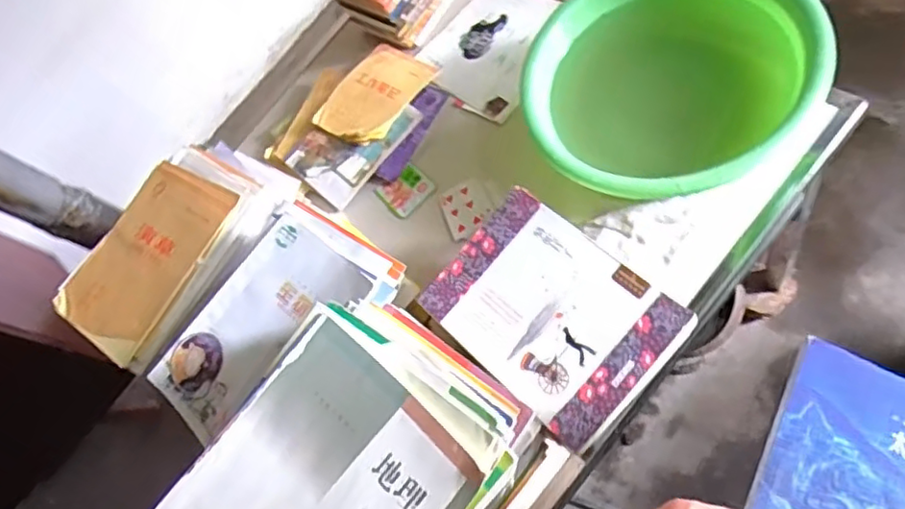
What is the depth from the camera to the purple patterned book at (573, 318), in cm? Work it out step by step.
Edge pixels: (469, 238), (643, 390)
Actual size parallel to the image plane ≈ 23.1 cm
Size in the image = √((643 - 469)² + (390 - 238)²) = 231 px
Focal length ≈ 630 px
Distance from the camera = focal length × actual size / size in the image = 630 × 23.1 / 231 = 63.0 cm
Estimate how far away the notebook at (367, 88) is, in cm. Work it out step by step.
Edge pixels: (408, 54), (336, 137)
Actual size parallel to the image plane ≈ 17.1 cm
Size in the image = √((408 - 336)² + (137 - 54)²) = 110 px
Distance from the camera = focal length × actual size / size in the image = 630 × 17.1 / 110 = 97.9 cm
